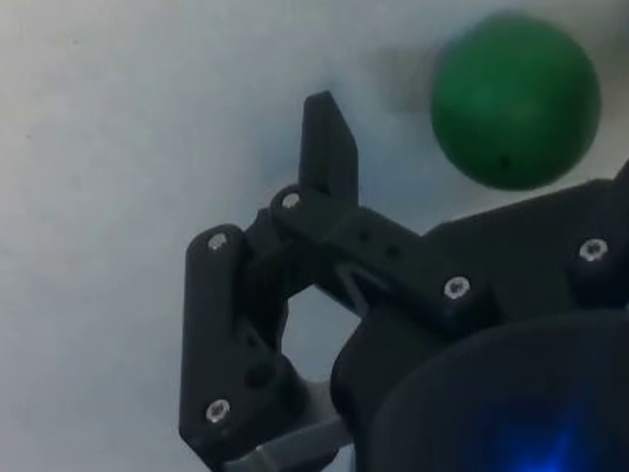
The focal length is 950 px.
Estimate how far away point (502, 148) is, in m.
0.228
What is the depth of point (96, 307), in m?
0.344
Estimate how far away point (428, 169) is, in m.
0.289
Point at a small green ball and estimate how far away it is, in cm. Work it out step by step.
Location: (516, 101)
Edges: (467, 31), (564, 174)
Size in pixels = sqrt((564 - 467)^2 + (174 - 31)^2) = 173 px
Physical size ≈ 4.3 cm
Depth = focal length * physical size / size in pixels = 950 * 4.3 / 173 = 23.6 cm
